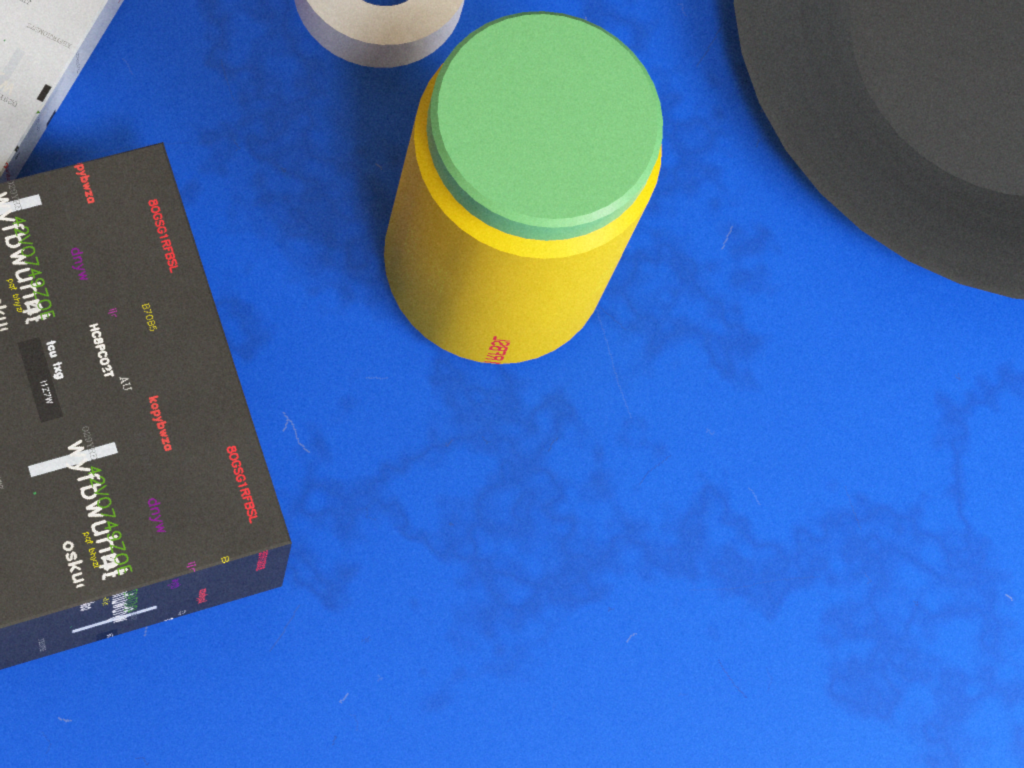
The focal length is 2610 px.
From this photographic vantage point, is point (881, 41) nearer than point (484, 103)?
No

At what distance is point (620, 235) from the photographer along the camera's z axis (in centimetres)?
80.7

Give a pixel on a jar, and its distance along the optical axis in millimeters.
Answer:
(522,185), 784 millimeters

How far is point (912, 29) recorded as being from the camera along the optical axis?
3.150 ft

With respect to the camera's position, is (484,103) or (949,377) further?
(949,377)

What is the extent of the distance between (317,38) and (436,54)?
43 mm

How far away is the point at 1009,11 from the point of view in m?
0.968

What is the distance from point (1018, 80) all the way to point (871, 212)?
9.0cm

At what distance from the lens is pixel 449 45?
93.7 centimetres

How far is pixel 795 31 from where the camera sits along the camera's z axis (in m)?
0.943

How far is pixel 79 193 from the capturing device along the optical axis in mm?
837

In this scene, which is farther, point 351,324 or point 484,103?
point 351,324

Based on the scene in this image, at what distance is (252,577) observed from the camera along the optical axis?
83.9 cm

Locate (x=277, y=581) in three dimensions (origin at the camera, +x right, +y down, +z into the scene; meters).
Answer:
(-0.077, 0.065, 0.857)

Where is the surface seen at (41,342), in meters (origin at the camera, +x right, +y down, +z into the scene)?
(-0.148, -0.013, 0.820)

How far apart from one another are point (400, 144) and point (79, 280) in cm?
14.5

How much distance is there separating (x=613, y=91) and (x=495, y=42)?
0.128 ft

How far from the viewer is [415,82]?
0.931 metres
